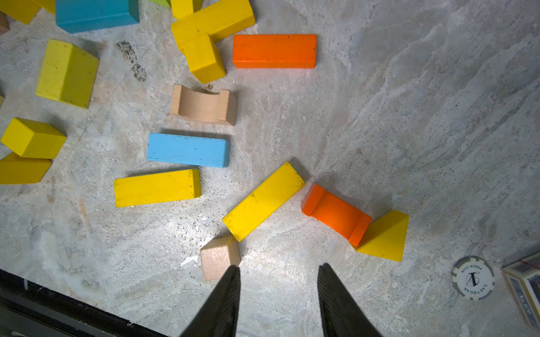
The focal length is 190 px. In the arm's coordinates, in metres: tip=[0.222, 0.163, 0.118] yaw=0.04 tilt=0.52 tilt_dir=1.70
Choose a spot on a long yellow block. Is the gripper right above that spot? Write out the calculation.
Long yellow block: pixel (283, 183)
Spot straight below the gripper: (279, 221)
Error right in the image ≈ 0.006 m
Error up in the image ≈ 0.040 m
Image right, in the arm's axes = (cos(yaw), sin(yaw)) = (cos(0.04), sin(0.04)) = (0.999, 0.040)
Image up, in the arm's axes = (-sin(yaw), cos(yaw)) = (-0.040, 0.999)
Move = error right × image right + error up × image up = 0.006 × (0.999, 0.040) + 0.040 × (-0.040, 0.999) = (0.004, 0.040) m
New position = tip + move = (0.222, 0.163) + (0.004, 0.040) = (0.226, 0.203) m
Length of the move = √(0.004² + 0.040²) = 0.040 m
Lined up (within 0.02 m)? 0.040 ≥ 0.02, so no
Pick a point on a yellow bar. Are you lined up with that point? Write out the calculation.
Yellow bar: pixel (227, 16)
Spot straight below the gripper: (279, 221)
Error right in the image ≈ -0.057 m
Error up in the image ≈ 0.209 m
Image right, in the arm's axes = (cos(yaw), sin(yaw)) = (cos(0.04), sin(0.04)) = (0.999, 0.040)
Image up, in the arm's axes = (-sin(yaw), cos(yaw)) = (-0.040, 0.999)
Move = error right × image right + error up × image up = -0.057 × (0.999, 0.040) + 0.209 × (-0.040, 0.999) = (-0.065, 0.207) m
New position = tip + move = (0.222, 0.163) + (-0.065, 0.207) = (0.157, 0.370) m
Length of the move = √((-0.065)² + 0.207²) = 0.217 m
Lined up (within 0.02 m)? 0.217 ≥ 0.02, so no
